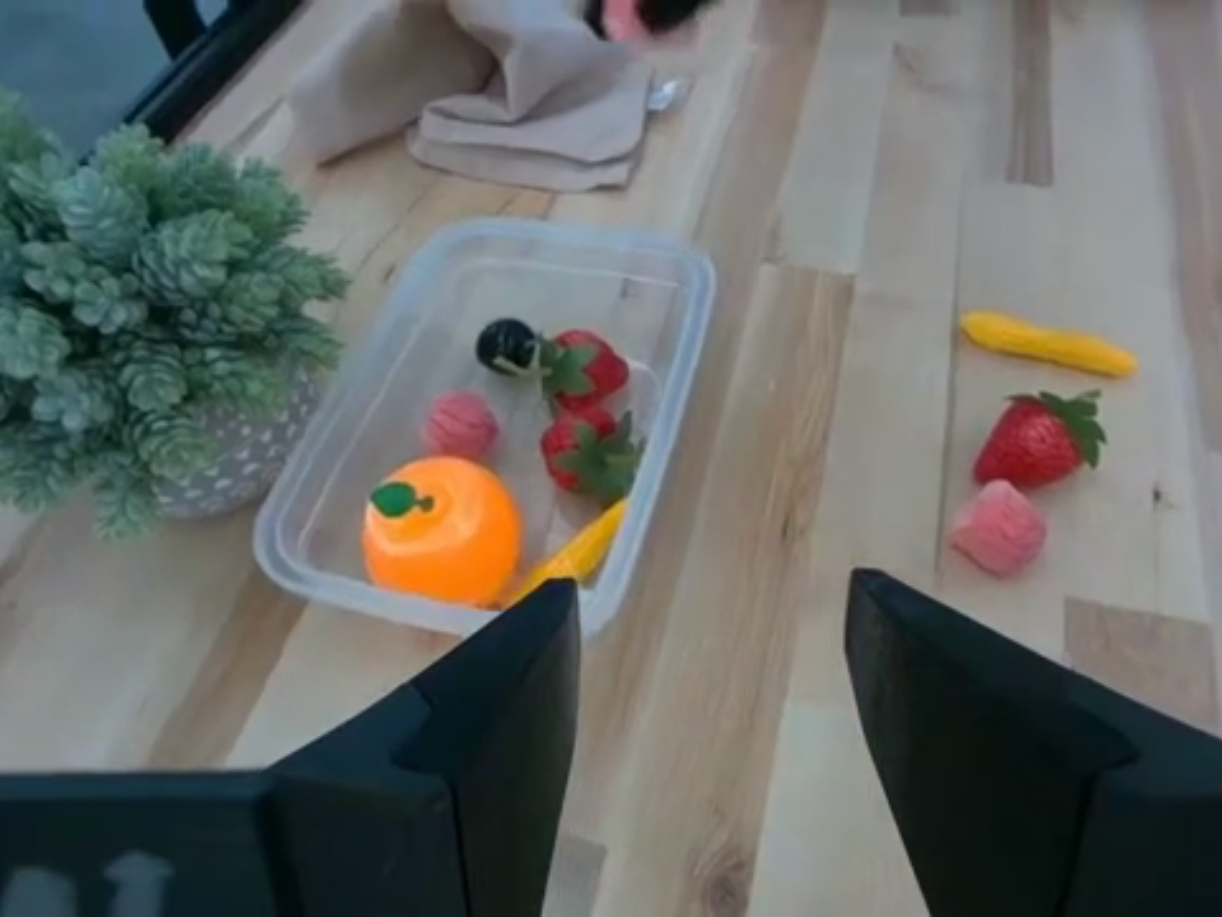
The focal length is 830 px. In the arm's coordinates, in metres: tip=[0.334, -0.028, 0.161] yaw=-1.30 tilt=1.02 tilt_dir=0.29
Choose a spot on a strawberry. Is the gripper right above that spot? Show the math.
Strawberry: pixel (1045, 441)
Where the gripper would land: (687, 885)
Offset right in the picture ≈ 0.131 m
Offset up in the picture ≈ 0.133 m
Picture right, in the arm's axes = (cos(yaw), sin(yaw)) = (cos(-1.30), sin(-1.30)) = (0.267, -0.964)
Picture up, in the arm's axes = (-sin(yaw), cos(yaw)) = (0.964, 0.267)
Move = offset right × picture right + offset up × picture up = 0.131 × (0.267, -0.964) + 0.133 × (0.964, 0.267) = (0.163, -0.091) m
Target = tip + move = (0.334, -0.028) + (0.163, -0.091) = (0.497, -0.119) m
Length of the move = √(0.163² + (-0.091)²) = 0.187 m
Lined up (within 0.02 m)? 0.187 ≥ 0.02, so no
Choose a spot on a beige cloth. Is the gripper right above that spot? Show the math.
Beige cloth: pixel (490, 72)
Where the gripper would land: (687, 885)
Offset right in the picture ≈ -0.095 m
Offset up in the picture ≈ 0.408 m
Picture right, in the arm's axes = (cos(yaw), sin(yaw)) = (cos(-1.30), sin(-1.30)) = (0.267, -0.964)
Picture up, in the arm's axes = (-sin(yaw), cos(yaw)) = (0.964, 0.267)
Move = offset right × picture right + offset up × picture up = -0.095 × (0.267, -0.964) + 0.408 × (0.964, 0.267) = (0.368, 0.201) m
Target = tip + move = (0.334, -0.028) + (0.368, 0.201) = (0.702, 0.173) m
Length of the move = √(0.368² + 0.201²) = 0.419 m
Lined up (within 0.02 m)? 0.419 ≥ 0.02, so no
